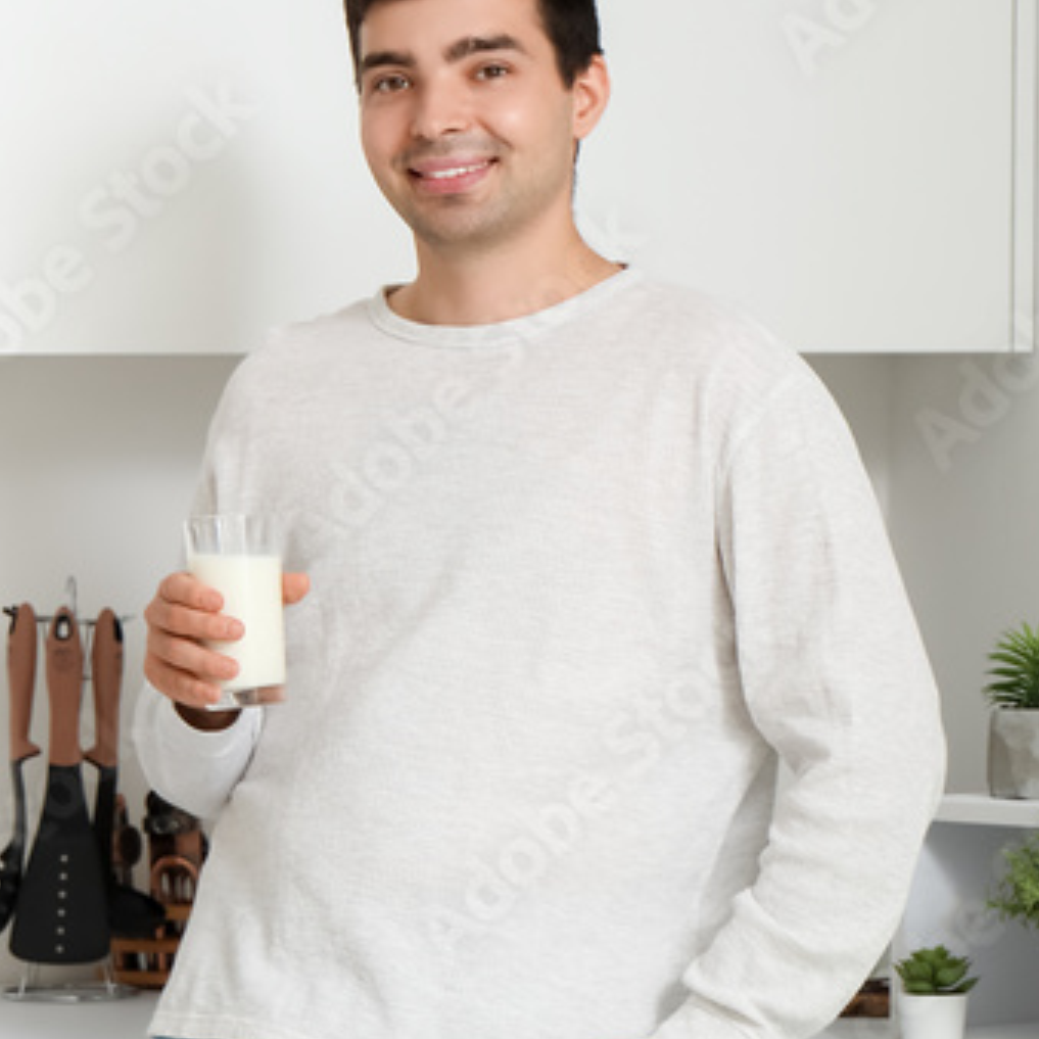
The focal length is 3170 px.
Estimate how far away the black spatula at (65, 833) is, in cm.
276.0
